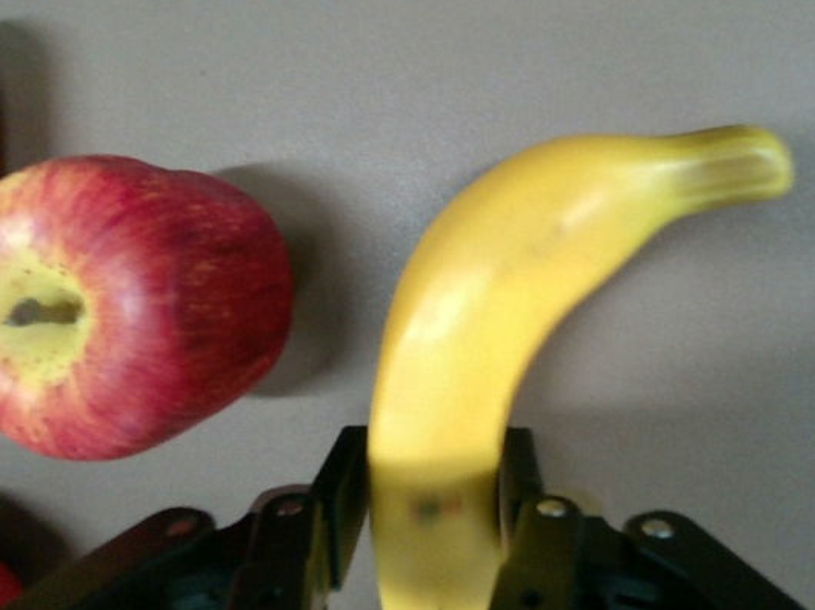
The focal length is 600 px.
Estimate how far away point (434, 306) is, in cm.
13.0
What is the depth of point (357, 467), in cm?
14.2
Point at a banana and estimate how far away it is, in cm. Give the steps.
Position in the image: (537, 234)
Edge pixels: (373, 539), (659, 137)
Apparent size = sqrt((659 - 373)^2 + (539 - 137)^2) = 493 px
Actual size: about 11.2 cm
Depth = focal length * actual size / apparent size = 600 * 11.2 / 493 = 13.6 cm
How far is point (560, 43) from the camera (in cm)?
15.8
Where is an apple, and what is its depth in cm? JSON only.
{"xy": [134, 280], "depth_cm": 11.6}
